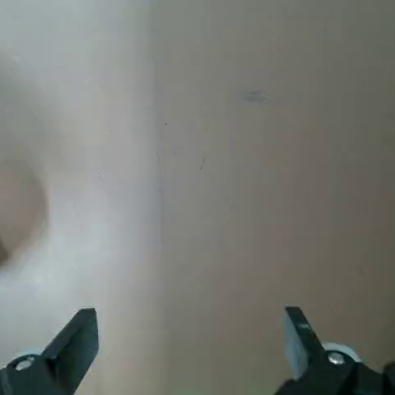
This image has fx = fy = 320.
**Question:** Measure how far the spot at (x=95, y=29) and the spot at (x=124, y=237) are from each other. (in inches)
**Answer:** 14.9 in

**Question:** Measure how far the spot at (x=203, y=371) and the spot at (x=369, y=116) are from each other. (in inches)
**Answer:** 23.1 in

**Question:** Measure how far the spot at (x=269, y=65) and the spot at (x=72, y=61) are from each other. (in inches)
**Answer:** 13.8 in

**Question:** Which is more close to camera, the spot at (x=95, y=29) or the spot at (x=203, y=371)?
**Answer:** The spot at (x=95, y=29)

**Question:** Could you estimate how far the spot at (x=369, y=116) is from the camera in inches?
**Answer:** 21.5 in

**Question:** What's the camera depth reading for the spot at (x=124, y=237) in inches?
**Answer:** 24.4 in

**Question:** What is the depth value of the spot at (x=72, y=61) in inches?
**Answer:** 22.7 in

